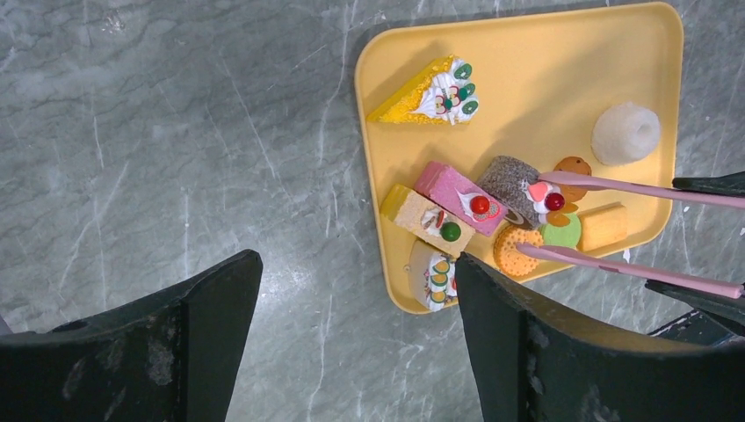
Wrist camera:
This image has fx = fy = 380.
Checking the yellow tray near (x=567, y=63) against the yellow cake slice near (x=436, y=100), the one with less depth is the yellow cake slice.
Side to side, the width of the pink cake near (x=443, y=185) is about 28 mm.
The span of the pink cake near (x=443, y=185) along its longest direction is 70 mm.
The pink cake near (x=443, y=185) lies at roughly 272 mm from the camera.
